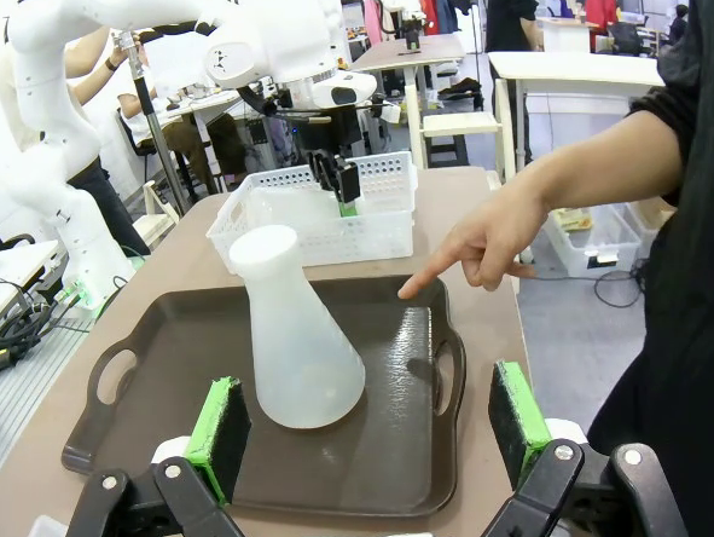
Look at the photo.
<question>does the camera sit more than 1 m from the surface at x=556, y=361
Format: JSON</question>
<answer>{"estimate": true}</answer>
